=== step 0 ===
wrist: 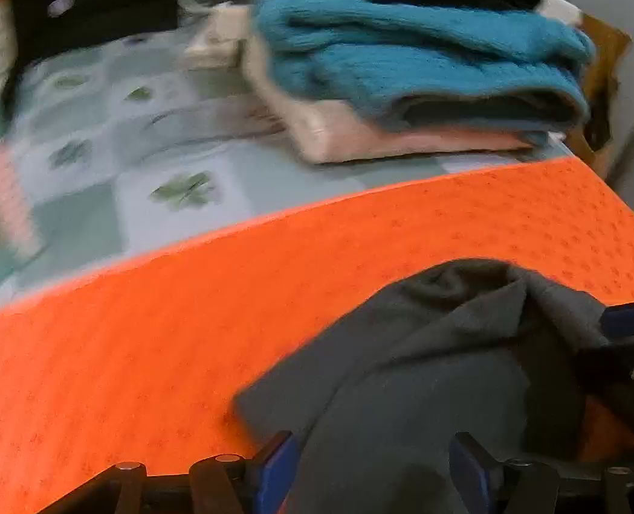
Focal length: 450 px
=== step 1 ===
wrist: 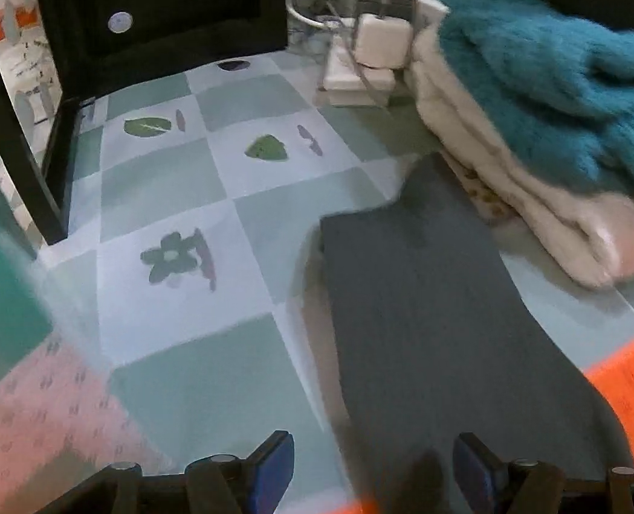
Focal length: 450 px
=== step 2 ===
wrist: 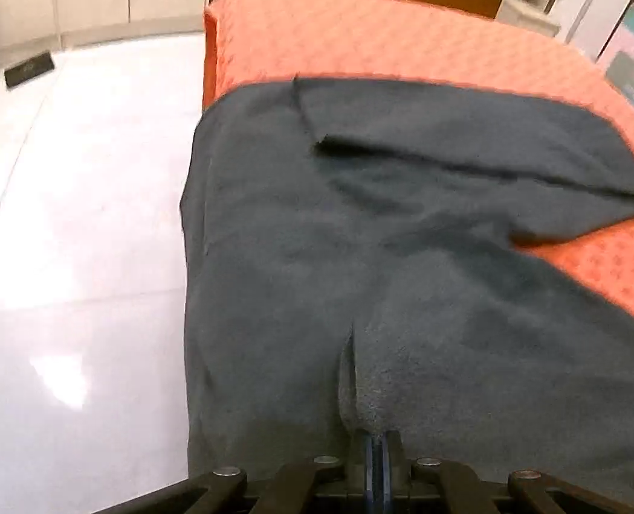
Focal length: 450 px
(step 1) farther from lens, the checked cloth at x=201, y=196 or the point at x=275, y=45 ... the point at x=275, y=45
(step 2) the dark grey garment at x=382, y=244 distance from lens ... 9.9 inches
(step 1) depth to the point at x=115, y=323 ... 9.4 inches
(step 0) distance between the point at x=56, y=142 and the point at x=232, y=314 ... 12.1 inches
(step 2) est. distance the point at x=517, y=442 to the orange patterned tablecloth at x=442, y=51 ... 17.8 inches
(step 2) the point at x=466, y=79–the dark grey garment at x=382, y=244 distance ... 11.7 inches
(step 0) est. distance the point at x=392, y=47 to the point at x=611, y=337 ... 10.7 inches
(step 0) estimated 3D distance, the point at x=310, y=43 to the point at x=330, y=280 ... 7.4 inches
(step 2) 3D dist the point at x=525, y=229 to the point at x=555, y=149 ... 5.2 inches
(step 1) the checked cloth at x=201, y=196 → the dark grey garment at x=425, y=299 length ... 7.2 inches
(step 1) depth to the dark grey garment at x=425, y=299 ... 8.2 inches
